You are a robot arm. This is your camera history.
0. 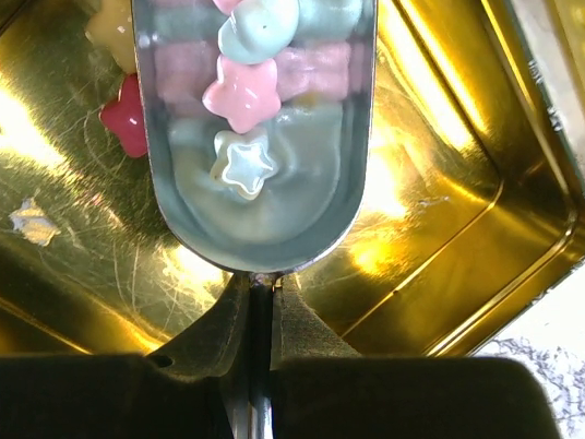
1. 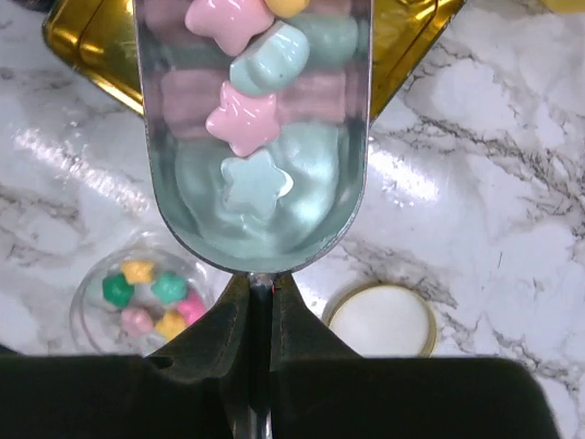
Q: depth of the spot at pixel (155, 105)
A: 110 millimetres
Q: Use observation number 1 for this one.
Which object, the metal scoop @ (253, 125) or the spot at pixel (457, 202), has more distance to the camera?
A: The spot at pixel (457, 202)
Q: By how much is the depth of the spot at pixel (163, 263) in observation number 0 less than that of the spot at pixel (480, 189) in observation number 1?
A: 153 millimetres
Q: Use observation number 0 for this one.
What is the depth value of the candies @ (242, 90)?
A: 109 millimetres
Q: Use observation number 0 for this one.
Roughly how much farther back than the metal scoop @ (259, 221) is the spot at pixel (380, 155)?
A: 47 millimetres
